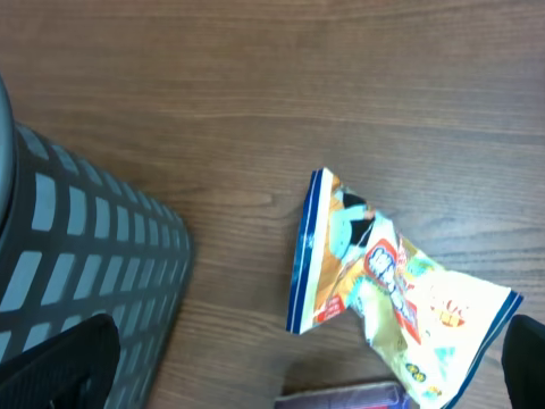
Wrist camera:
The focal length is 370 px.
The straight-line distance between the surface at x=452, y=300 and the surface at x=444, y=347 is 4 centimeters.
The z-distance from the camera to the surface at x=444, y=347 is 30 centimeters.
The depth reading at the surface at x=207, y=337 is 39 centimeters.
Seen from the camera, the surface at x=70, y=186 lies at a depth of 20 centimeters.
